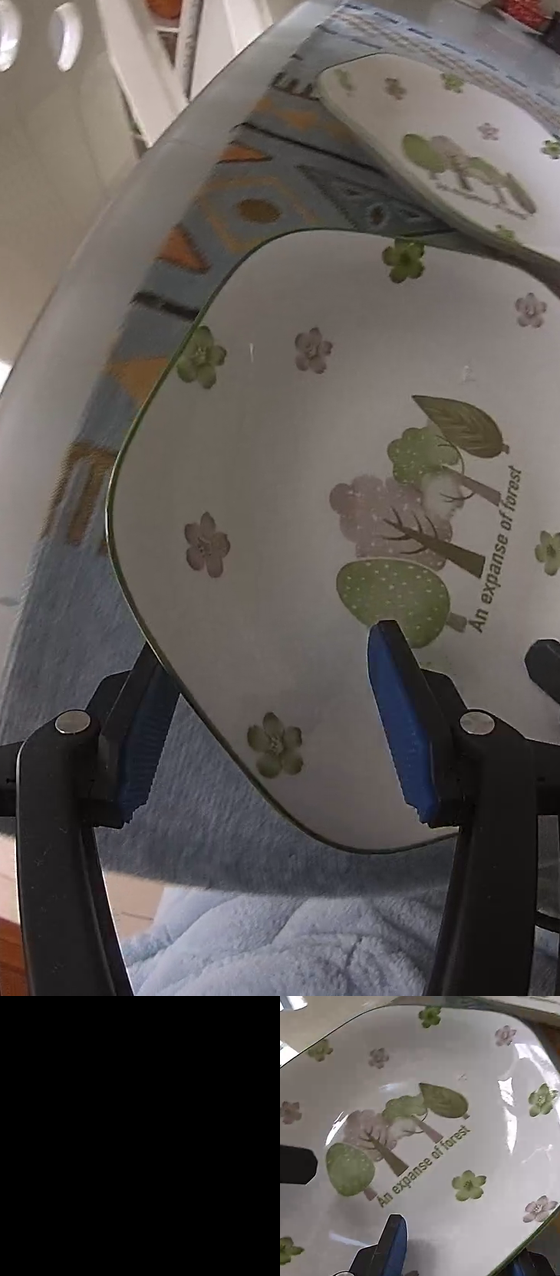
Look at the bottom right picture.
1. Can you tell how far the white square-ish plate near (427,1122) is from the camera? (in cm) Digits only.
15.8
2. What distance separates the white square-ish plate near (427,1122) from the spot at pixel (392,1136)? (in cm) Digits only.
2.1
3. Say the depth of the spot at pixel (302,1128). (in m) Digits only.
0.171
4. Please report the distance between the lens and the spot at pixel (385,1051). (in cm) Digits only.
18.5
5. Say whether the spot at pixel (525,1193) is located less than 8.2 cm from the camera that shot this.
No
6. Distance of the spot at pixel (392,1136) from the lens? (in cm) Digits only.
15.9
